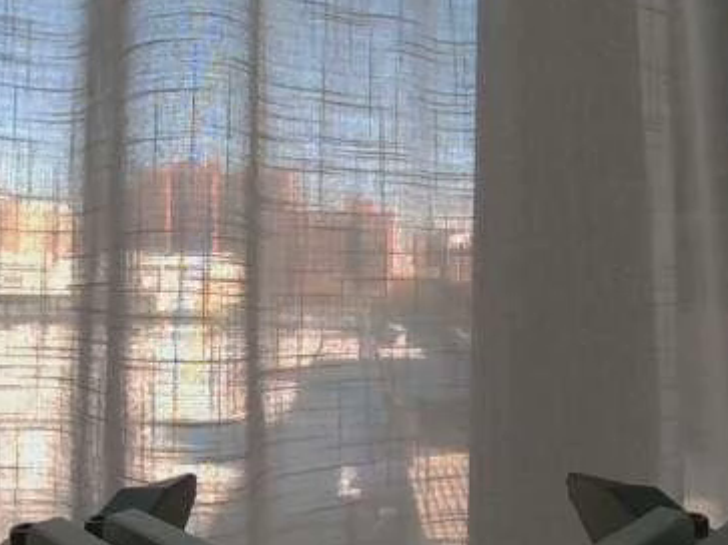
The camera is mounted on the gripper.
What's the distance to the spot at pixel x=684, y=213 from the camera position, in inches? 193.6
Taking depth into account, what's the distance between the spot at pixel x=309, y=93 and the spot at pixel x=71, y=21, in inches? 55.0
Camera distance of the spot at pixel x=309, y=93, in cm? 457.1
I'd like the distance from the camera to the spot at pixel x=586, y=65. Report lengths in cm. 489.0
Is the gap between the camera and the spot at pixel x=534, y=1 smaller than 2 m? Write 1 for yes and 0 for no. 0
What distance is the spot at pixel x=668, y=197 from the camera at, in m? 4.890
